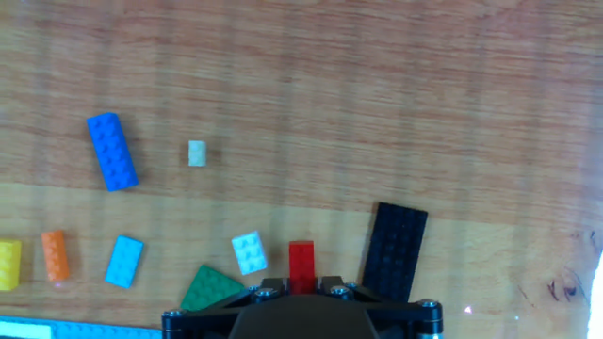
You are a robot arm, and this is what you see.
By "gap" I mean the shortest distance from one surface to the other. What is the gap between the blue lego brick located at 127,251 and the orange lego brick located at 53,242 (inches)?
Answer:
1 inch
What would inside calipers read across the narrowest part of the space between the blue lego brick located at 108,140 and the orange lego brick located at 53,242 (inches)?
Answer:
2 inches
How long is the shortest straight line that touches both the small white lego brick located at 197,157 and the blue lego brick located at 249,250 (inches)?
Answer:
2 inches
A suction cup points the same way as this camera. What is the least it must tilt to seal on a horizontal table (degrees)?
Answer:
4 degrees
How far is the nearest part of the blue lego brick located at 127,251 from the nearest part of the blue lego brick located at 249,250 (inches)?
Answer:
2 inches
